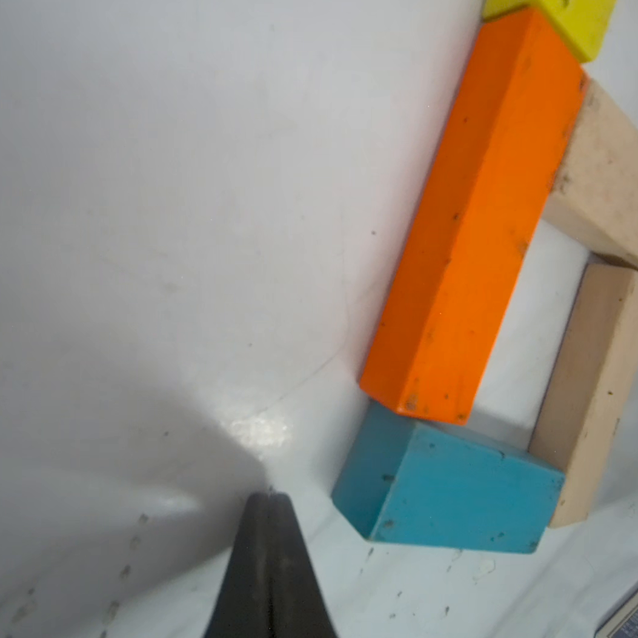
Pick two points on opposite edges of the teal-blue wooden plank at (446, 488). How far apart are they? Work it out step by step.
Physical size ≈ 3.0 cm
Endpoints: (430, 545), (464, 431)
Apparent size = √((464 - 430)² + (545 - 431)²) = 119 px
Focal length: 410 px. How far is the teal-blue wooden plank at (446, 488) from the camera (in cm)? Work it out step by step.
Distance from the camera = focal length × physical size / apparent size = 410 × 3.0 / 119 = 10.3 cm
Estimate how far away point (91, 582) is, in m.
0.08
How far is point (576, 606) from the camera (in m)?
0.21
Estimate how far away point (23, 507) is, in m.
0.07
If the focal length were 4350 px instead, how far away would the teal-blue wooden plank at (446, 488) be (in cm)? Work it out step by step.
Distance from the camera = focal length × physical size / apparent size = 4350 × 3.0 / 119 = 109.7 cm
